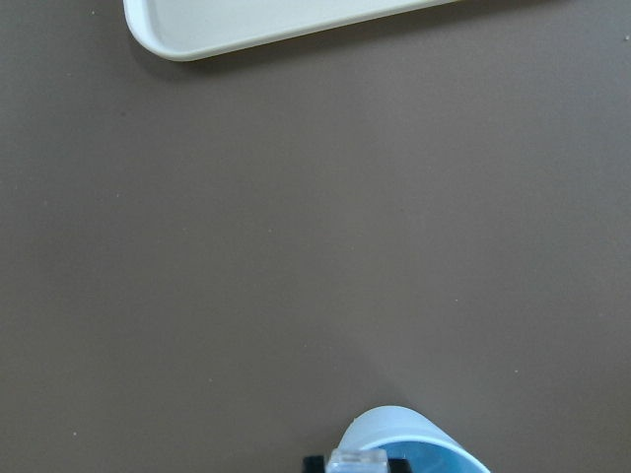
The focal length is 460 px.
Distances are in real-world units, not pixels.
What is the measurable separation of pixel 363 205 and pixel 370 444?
125 mm

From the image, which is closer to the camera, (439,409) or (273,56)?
(439,409)

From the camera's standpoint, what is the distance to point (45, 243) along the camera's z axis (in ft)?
0.879

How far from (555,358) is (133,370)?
23.2 cm

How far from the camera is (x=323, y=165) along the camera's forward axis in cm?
26.2

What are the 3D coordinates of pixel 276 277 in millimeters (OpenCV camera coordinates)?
(-23, 24, 258)

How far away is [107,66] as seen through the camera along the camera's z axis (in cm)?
27.6

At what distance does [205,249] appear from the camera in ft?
0.859

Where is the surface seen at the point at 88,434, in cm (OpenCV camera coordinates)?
(-12.9, 11.2, 25.6)

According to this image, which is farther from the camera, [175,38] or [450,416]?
[175,38]

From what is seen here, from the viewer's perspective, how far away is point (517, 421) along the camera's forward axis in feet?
0.795

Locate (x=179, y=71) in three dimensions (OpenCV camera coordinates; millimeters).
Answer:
(-82, -98, 273)

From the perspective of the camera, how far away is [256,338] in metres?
0.255

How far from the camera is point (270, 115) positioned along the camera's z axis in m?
0.267

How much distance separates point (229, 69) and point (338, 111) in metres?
0.070

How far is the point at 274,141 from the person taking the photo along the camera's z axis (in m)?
0.265

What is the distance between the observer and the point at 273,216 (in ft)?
0.857

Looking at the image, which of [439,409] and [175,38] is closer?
[439,409]

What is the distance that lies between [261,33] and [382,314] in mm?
176

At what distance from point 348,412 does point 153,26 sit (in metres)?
0.253

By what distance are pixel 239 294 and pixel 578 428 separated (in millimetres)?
196
